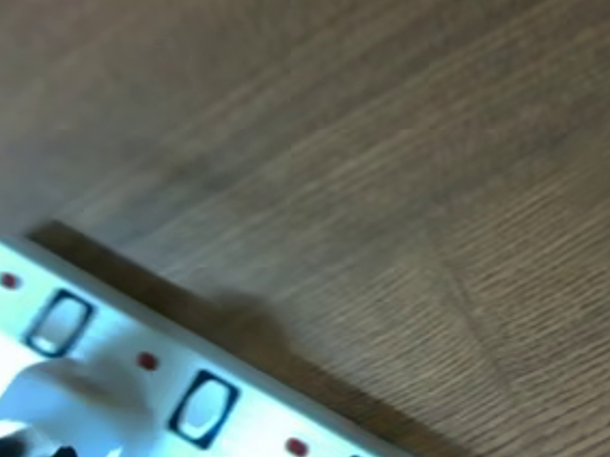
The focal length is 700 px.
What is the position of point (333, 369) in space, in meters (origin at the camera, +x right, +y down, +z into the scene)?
(0.010, 0.046, 0.231)

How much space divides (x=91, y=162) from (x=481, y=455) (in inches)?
6.55

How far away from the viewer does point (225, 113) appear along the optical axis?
0.803 ft

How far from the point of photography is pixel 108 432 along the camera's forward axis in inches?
7.62

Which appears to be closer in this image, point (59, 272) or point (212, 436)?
point (212, 436)

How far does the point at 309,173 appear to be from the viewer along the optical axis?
0.235m

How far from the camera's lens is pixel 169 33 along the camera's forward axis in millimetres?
252

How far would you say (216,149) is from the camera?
9.66 inches

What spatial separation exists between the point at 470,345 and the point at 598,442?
0.050 meters

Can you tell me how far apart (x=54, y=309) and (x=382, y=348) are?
4.11 inches

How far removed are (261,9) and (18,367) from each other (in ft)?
0.456

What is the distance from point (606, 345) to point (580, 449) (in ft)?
0.110

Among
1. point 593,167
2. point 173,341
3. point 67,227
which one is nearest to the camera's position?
point 593,167

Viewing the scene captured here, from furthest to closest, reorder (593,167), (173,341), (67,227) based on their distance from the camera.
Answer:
(67,227) → (173,341) → (593,167)

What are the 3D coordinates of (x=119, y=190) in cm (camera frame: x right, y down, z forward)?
(-6.2, -1.3, 25.6)

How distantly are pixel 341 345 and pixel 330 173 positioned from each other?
0.057 metres

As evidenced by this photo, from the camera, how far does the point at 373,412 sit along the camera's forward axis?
0.227 meters

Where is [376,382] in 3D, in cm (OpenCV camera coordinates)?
(2.4, 5.0, 22.7)

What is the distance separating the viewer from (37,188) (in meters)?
0.266

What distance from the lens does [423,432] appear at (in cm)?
22.2

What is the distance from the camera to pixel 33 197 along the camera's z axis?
0.874ft

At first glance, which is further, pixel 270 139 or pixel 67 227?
pixel 67 227

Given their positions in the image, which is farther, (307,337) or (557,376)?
(307,337)
